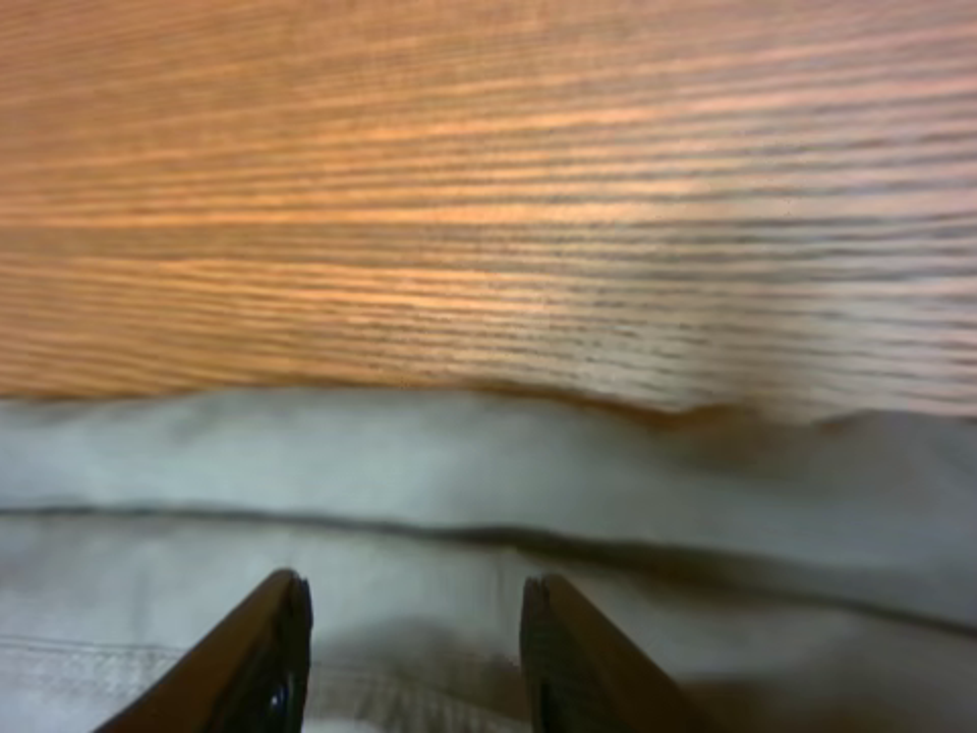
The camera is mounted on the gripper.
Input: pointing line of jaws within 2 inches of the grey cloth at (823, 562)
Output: no
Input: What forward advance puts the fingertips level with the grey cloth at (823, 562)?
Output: Something like 26 millimetres.
